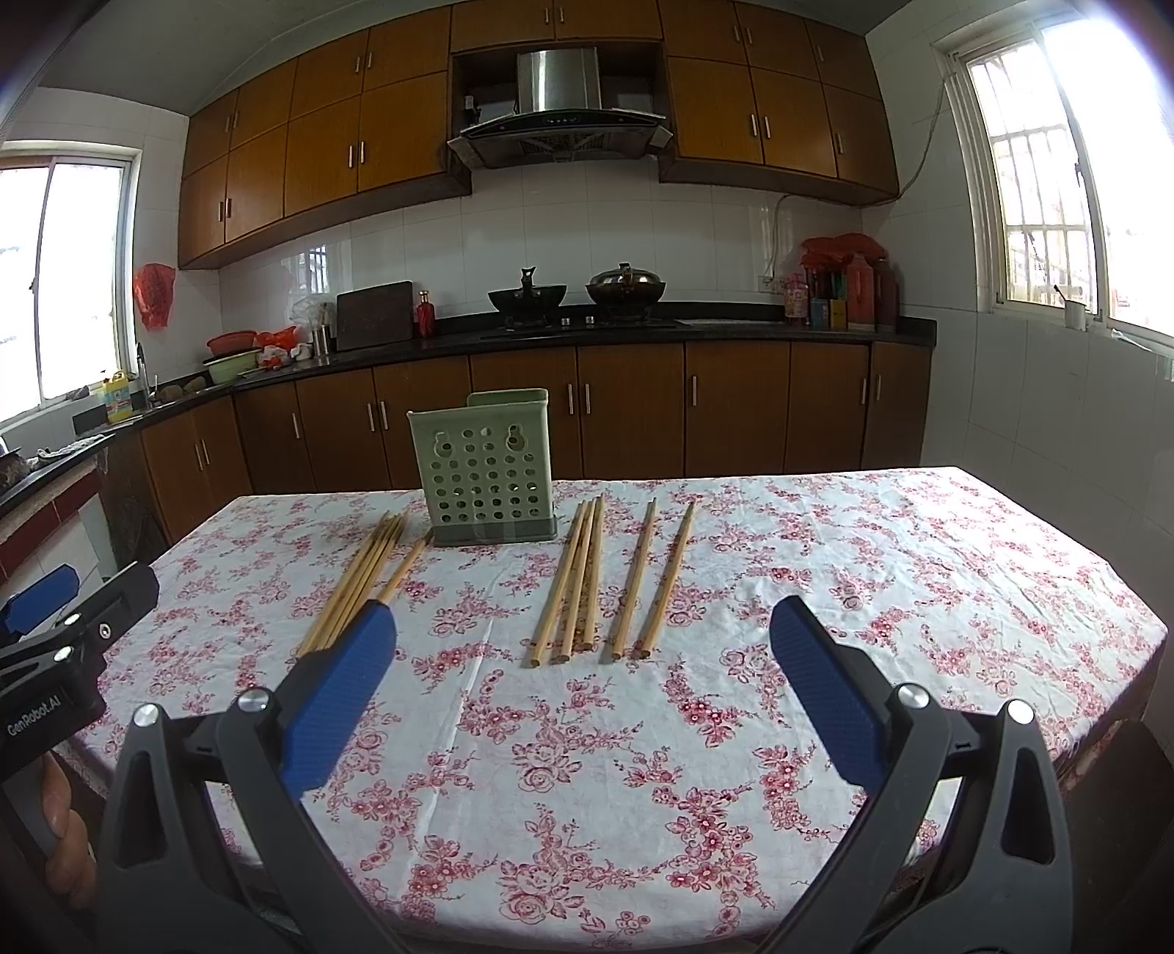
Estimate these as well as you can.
<question>I'm curious how wide the green perforated utensil holder is.</question>
<answer>Best guess: 126mm.</answer>
<question>Tell me: the wooden chopstick @ (540, 641) or the green perforated utensil holder, which is nearer the camera?</question>
<answer>It's the wooden chopstick.</answer>
<question>Tell me how far into the scene the bamboo chopstick @ (650, 634) sits, measured from the camera.</question>
<answer>The camera is 298mm from the bamboo chopstick @ (650, 634).</answer>
<question>Q: distance between the wooden chopstick @ (540, 641) and the green perforated utensil holder @ (483, 455)?</question>
<answer>Just about 183mm.</answer>
